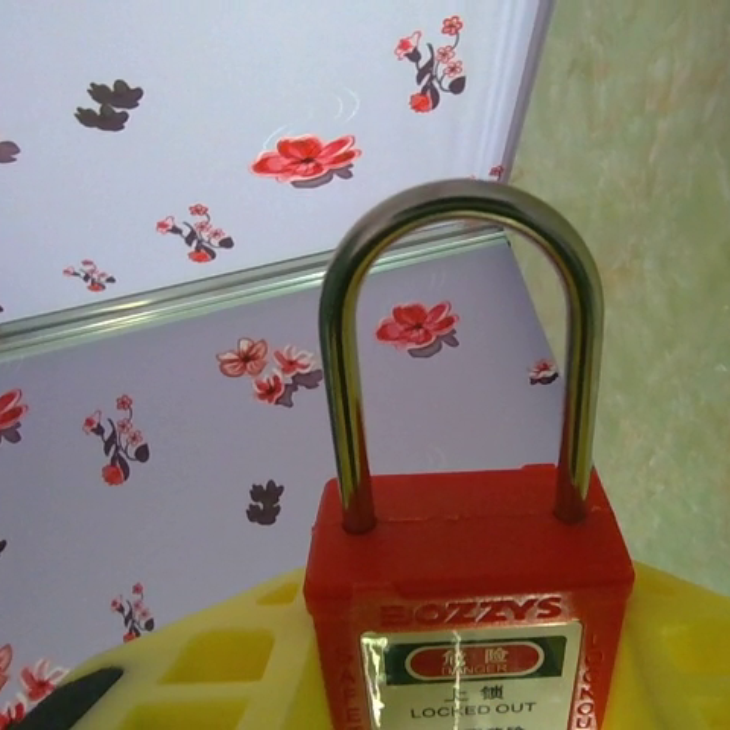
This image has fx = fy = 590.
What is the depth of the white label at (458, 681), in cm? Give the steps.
Physical span: about 2.8 cm
Endpoints: (368, 686), (576, 675)
Apparent span = sqrt((576 - 368)^2 + (686 - 675)^2) = 208 px
Depth = focal length * physical span / apparent span = 590 * 2.8 / 208 = 7.9 cm
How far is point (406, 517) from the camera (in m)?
0.084
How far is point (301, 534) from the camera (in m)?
0.742
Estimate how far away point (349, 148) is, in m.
0.663
